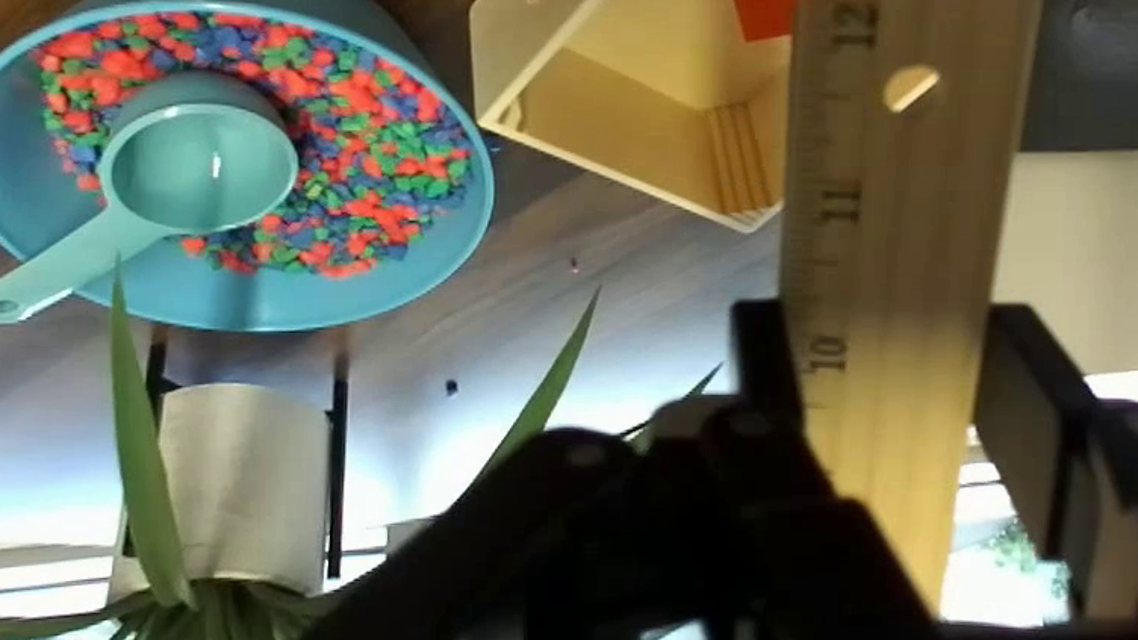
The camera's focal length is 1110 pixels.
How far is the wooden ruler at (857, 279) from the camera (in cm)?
15.6
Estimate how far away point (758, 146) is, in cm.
47.4
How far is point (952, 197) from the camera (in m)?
0.151
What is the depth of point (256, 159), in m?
0.399
